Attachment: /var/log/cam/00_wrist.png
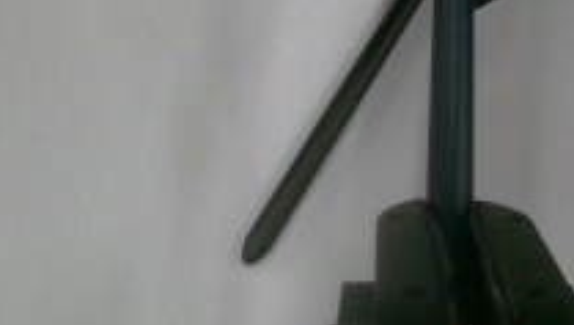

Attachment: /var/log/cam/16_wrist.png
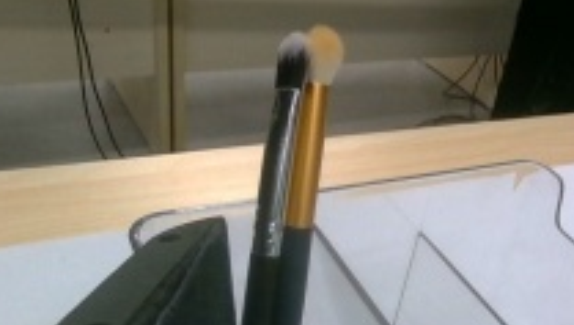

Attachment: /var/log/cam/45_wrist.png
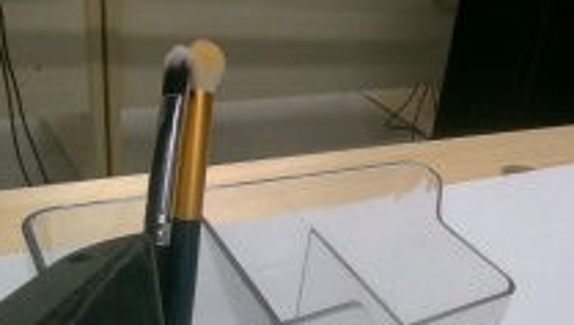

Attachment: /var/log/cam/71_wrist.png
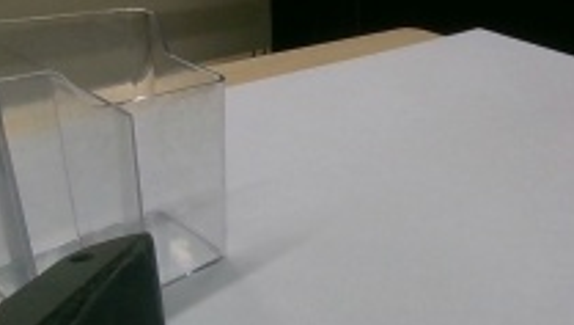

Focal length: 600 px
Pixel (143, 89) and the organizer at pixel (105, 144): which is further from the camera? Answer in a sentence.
As for pixel (143, 89) and the organizer at pixel (105, 144), the farther away is pixel (143, 89).
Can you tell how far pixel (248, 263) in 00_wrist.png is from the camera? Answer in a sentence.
Looking through the camera, pixel (248, 263) in 00_wrist.png is about 165 mm away.
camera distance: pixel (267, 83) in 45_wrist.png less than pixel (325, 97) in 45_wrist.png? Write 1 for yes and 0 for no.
1
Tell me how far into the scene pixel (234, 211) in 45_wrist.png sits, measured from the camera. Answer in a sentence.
The camera sees pixel (234, 211) in 45_wrist.png at a depth of 191 mm.
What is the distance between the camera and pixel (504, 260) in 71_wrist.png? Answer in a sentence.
Pixel (504, 260) in 71_wrist.png lies at roughly 290 mm from the camera.
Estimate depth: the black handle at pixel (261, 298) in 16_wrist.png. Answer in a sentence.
The scene depth at the black handle at pixel (261, 298) in 16_wrist.png is 144 mm.
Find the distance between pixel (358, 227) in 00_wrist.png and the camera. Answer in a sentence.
The camera is separated from pixel (358, 227) in 00_wrist.png by 174 mm.
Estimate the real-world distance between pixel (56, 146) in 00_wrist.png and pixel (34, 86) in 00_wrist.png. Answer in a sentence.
The vector from pixel (56, 146) in 00_wrist.png to pixel (34, 86) in 00_wrist.png has a length of 17 mm.
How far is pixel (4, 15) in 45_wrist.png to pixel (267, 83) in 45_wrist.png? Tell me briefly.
Straight-line distance, pixel (4, 15) in 45_wrist.png to pixel (267, 83) in 45_wrist.png: 646 mm.
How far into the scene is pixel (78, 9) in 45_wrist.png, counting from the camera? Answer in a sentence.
The distance from the camera to pixel (78, 9) in 45_wrist.png is 1351 mm.
